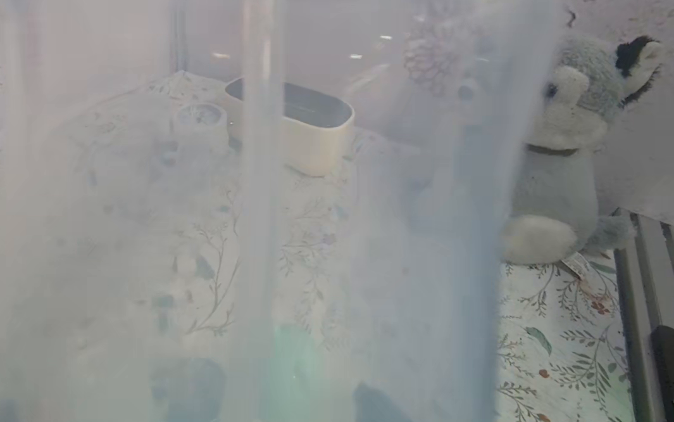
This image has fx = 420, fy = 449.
> Depth estimate for the surface at x=534, y=290, please.
A) 1019 millimeters
B) 527 millimeters
C) 1972 millimeters
B
> How far is the surface at x=640, y=63 from where the picture was taken?
A) 828 millimeters
B) 256 millimeters
C) 142 millimeters
D) 460 millimeters
D
> what depth is the surface at x=638, y=87 at
A) 481 millimeters
B) 249 millimeters
A
